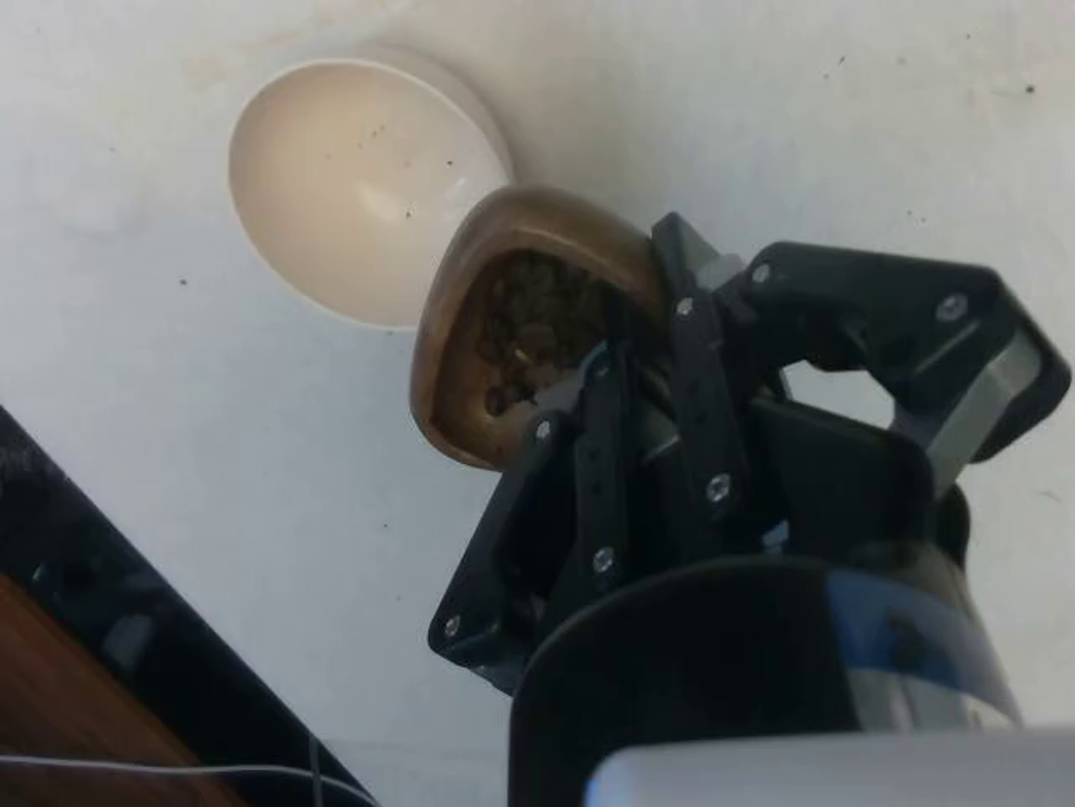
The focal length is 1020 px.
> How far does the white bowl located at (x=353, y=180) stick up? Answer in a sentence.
I'd say 5.7 centimetres.
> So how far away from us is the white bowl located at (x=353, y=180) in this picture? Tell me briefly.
45.4 centimetres from the camera.
